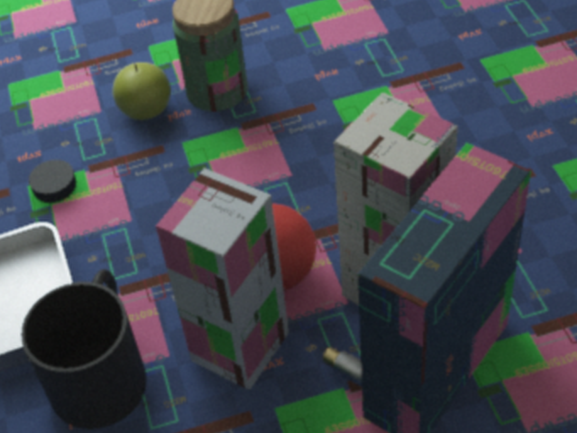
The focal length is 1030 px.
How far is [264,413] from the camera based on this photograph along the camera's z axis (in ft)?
2.91

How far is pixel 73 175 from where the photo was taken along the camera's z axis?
3.503 feet

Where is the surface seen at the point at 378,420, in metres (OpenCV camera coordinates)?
(0.074, 0.169, 0.864)

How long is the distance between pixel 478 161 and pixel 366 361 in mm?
175

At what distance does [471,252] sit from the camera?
29.06 inches

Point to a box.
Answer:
(440,293)

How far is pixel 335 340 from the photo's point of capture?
3.055 feet

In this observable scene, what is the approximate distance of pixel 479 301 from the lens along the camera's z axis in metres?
0.82

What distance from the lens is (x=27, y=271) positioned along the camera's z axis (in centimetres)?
100.3

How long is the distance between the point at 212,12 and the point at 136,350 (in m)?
0.37

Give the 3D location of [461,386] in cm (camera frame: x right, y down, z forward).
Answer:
(14.5, 14.3, 88.6)

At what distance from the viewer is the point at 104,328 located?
92.3 cm

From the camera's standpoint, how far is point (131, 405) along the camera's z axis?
0.89 metres

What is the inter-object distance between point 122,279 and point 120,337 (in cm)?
16.4

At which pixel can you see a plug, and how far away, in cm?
[344,364], 89.3 cm
